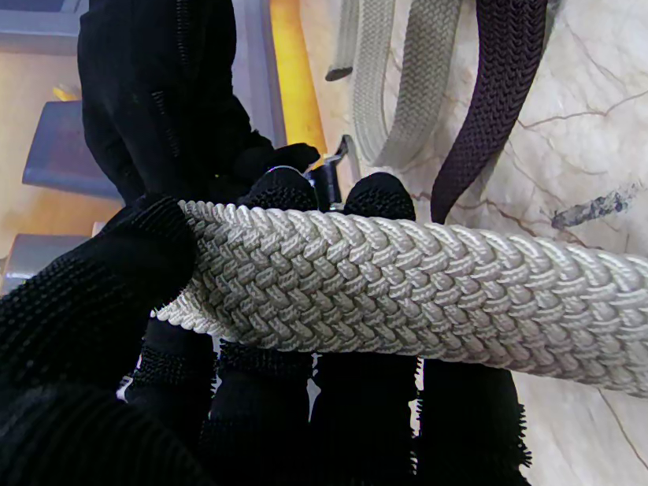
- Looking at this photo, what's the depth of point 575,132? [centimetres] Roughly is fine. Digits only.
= 22
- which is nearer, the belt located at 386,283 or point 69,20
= belt located at 386,283
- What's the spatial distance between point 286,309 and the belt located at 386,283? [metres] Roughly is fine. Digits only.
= 0.02
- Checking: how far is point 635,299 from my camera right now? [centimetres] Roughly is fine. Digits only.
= 10
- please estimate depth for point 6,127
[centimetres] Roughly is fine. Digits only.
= 54
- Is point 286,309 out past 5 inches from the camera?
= no
